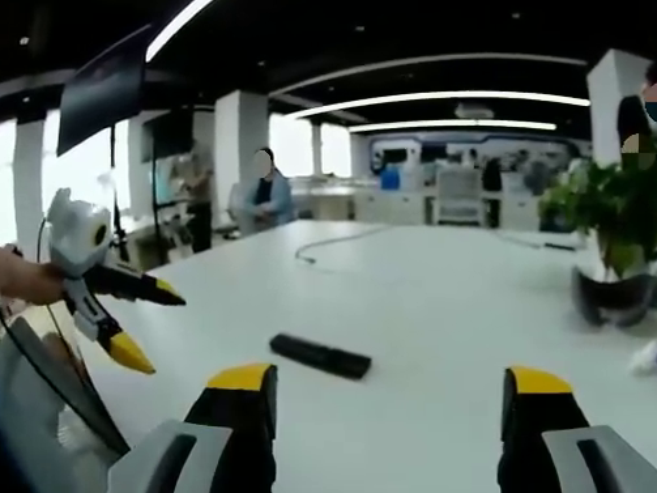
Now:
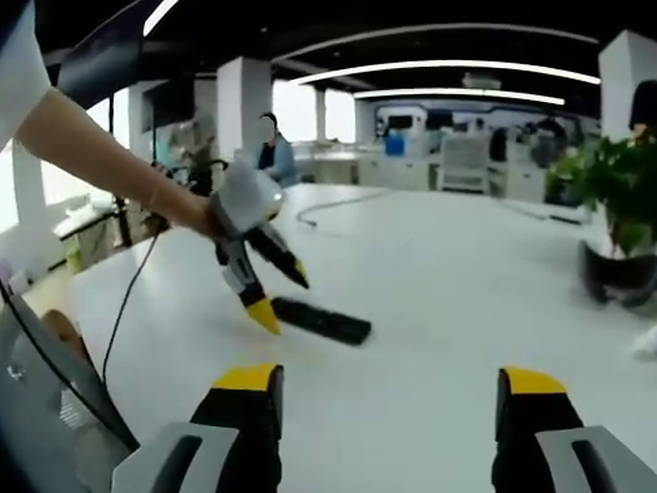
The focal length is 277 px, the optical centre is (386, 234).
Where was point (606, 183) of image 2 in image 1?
[596, 209]
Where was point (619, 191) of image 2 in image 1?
[608, 217]
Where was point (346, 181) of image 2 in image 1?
[343, 216]
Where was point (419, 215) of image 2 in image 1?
[416, 249]
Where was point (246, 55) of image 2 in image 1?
[243, 89]
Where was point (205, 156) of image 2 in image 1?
[204, 189]
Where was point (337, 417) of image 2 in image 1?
[340, 445]
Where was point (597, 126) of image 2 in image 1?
[588, 147]
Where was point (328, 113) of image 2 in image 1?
[324, 147]
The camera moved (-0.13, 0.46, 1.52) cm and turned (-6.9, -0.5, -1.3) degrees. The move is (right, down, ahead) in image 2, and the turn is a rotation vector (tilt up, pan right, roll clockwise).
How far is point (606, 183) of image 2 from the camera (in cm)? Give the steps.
Same point in image 1: (596, 209)
Lens distortion: too large to triangulate
Depth ≈ 36.8 cm
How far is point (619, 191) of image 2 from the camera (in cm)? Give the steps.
Same point in image 1: (608, 217)
Lens distortion: too large to triangulate
Depth ≈ 34.2 cm
